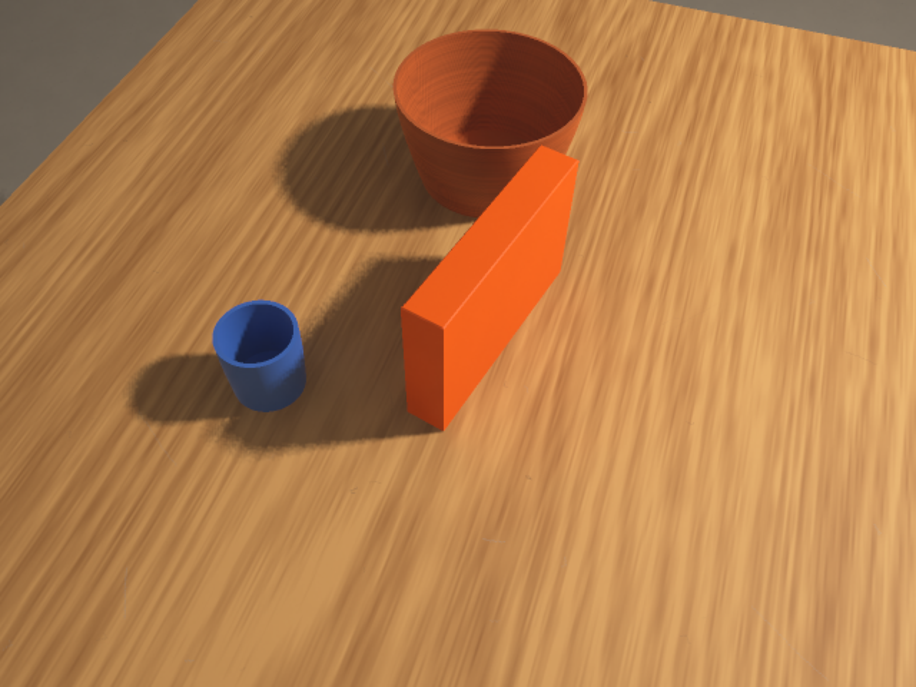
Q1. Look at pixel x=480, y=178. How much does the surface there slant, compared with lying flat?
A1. 78 degrees

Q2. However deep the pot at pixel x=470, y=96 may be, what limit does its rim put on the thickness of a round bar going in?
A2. 5.1 in

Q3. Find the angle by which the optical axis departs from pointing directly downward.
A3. 37 degrees

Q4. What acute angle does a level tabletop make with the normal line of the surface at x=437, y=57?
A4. 9 degrees

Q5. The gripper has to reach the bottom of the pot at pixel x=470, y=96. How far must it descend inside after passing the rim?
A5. 3.0 in

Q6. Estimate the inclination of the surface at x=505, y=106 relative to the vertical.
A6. 15 degrees

